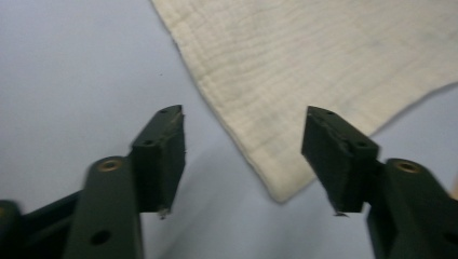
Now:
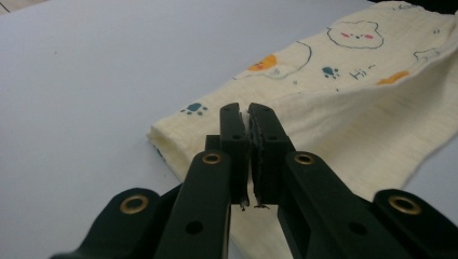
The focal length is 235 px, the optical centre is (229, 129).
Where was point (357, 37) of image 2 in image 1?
out of view
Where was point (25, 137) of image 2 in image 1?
[15, 25]
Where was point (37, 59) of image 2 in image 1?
out of view
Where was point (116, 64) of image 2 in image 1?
out of view
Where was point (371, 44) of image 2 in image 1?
out of view
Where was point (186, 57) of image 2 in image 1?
out of view
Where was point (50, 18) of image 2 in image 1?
out of view
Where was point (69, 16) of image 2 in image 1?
out of view
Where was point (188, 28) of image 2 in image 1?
out of view
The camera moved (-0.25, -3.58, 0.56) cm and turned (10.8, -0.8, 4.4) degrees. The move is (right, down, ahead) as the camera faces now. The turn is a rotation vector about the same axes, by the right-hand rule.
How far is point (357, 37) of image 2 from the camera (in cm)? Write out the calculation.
In image 1: out of view, so can't triangulate
Depth by eye ≈ 26.5 cm
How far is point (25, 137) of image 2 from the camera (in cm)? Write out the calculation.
In image 1: (15, 25)
Lens distortion: small
Corrected for the turn = (15, 25) rotated by (-10.8, 0.8, -4.4) degrees = (27, 90)
Disparity in y = 90 - 137 = -47 px
Pixels from centre = 90 - 129 = -39 px
Depth = (focal length * move down - pixels from centre * move ahead) / disparity = (235 * (-3.58) - (-39) * 0.56) / (-47) = (-841.3 - (-21.84)) / (-47) = -819.46 / (-47) = 17.4 cm
